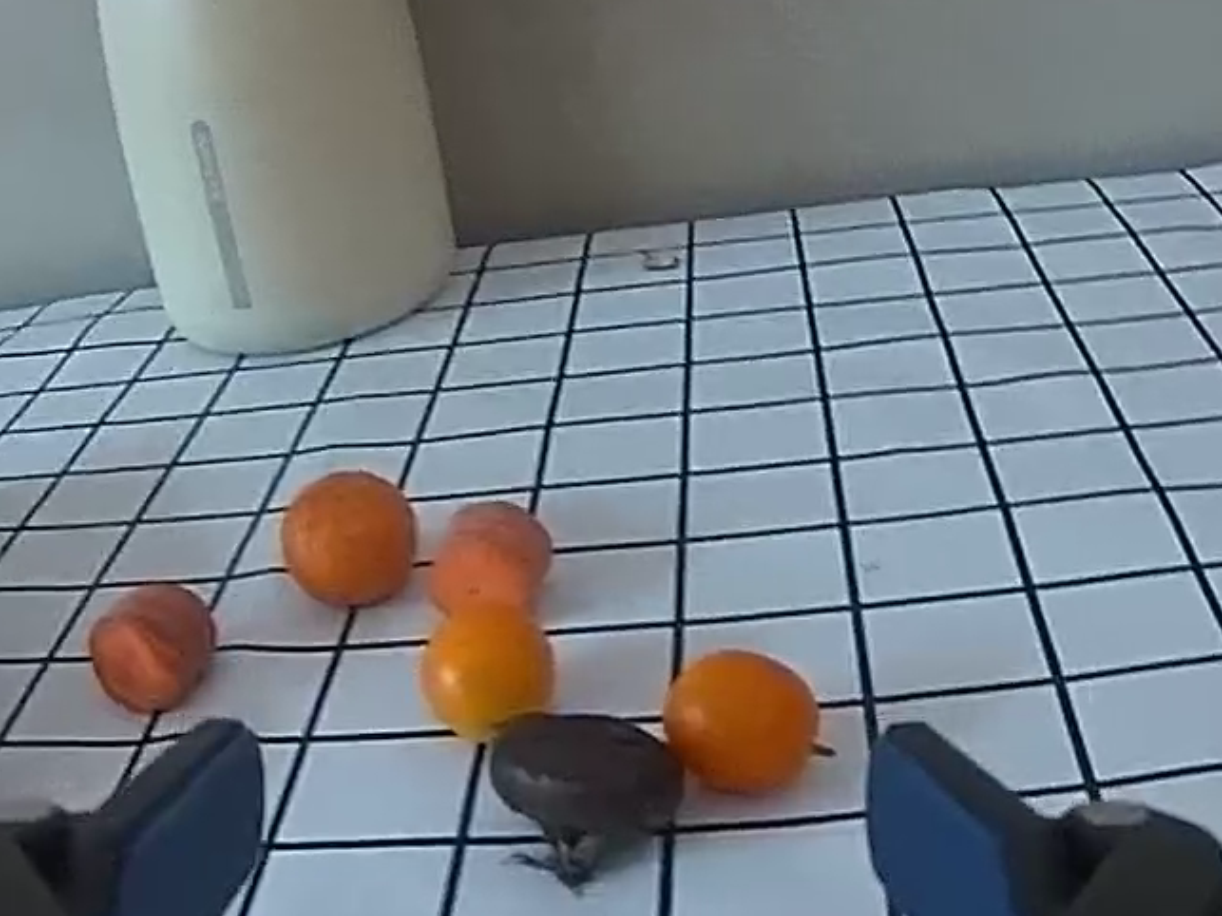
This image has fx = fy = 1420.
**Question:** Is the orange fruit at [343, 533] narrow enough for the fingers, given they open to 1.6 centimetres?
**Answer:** No

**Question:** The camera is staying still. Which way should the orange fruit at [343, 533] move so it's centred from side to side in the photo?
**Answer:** Right

